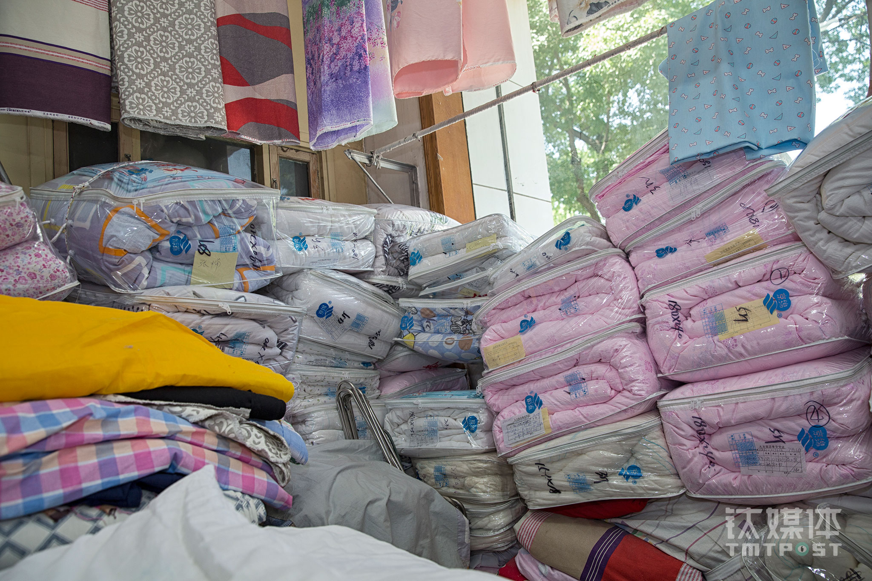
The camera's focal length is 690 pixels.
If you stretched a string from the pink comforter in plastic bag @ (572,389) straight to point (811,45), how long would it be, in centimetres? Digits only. 101.0
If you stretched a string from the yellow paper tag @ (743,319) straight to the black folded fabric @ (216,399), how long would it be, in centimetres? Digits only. 116.7
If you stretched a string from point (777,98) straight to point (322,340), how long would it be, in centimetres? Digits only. 144.6
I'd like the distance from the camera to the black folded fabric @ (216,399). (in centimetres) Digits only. 131.4
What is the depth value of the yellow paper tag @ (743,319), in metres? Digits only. 1.590
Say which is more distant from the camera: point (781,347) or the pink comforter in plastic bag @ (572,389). pink comforter in plastic bag @ (572,389)
